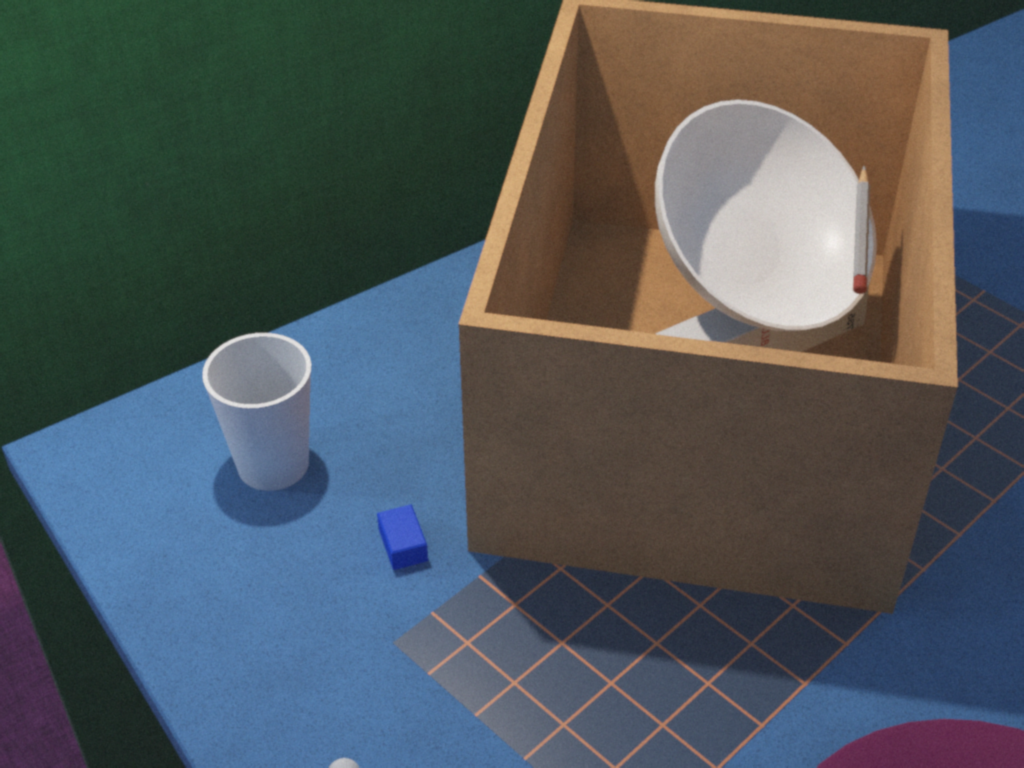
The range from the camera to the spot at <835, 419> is 92 centimeters.
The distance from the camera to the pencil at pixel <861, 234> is 110 centimeters.
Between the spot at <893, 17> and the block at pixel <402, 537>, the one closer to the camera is the block at pixel <402, 537>.
